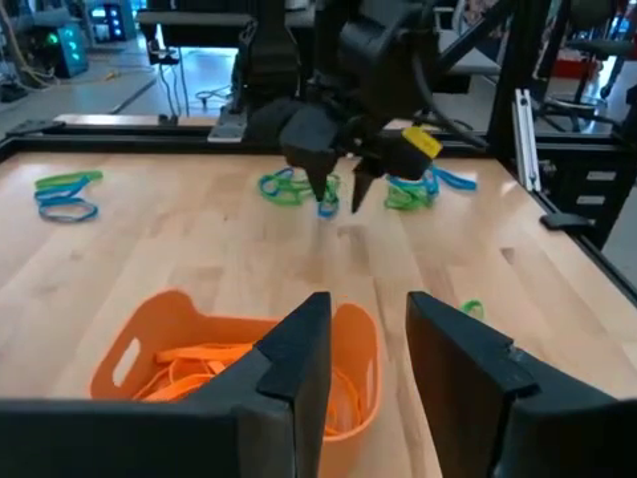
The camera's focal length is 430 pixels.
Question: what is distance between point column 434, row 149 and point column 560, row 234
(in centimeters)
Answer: 19.9 centimeters

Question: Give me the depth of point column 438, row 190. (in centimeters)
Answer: 54.9 centimeters

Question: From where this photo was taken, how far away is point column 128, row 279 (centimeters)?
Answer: 39.4 centimeters

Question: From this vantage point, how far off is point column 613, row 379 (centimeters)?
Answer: 30.3 centimeters

